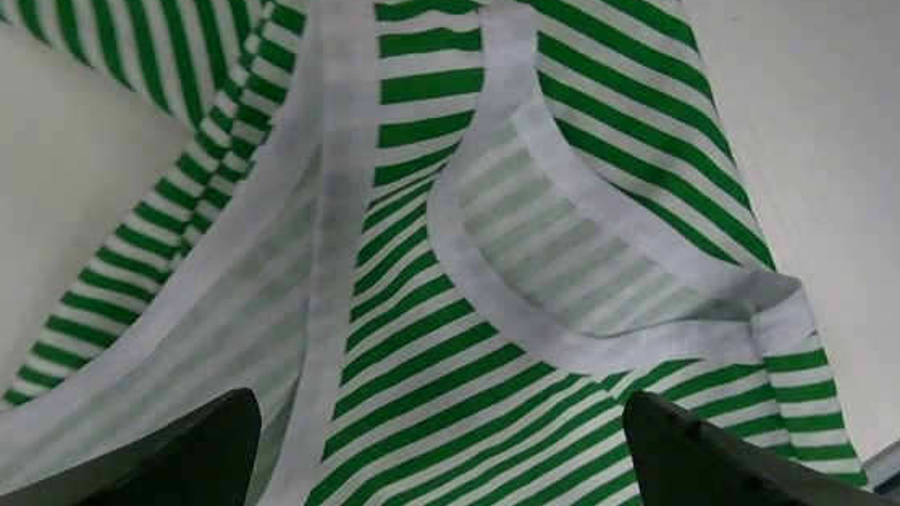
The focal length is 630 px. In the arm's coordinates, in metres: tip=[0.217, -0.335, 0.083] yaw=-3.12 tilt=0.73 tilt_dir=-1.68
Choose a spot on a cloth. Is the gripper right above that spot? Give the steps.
Cloth: at (487, 235)
Spot straight below the gripper: (430, 371)
Gap right in the image ~ 0.017 m
Gap up in the image ~ 0.042 m
Image right, in the arm's axes = (cos(yaw), sin(yaw)) = (cos(-3.12), sin(-3.12)) = (-1.000, -0.022)
Image up, in the arm's axes = (-sin(yaw), cos(yaw)) = (0.022, -1.000)
Move = gap right * image right + gap up * image up = 0.017 * (-1.000, -0.022) + 0.042 * (0.022, -1.000) = (-0.016, -0.042) m
New position = tip + move = (0.217, -0.335) + (-0.016, -0.042) = (0.201, -0.377) m
Distance to move = sqrt((-0.016)**2 + (-0.042)**2) = 0.045 m
Lined up (within 0.02 m)? 0.045 >= 0.02, so no
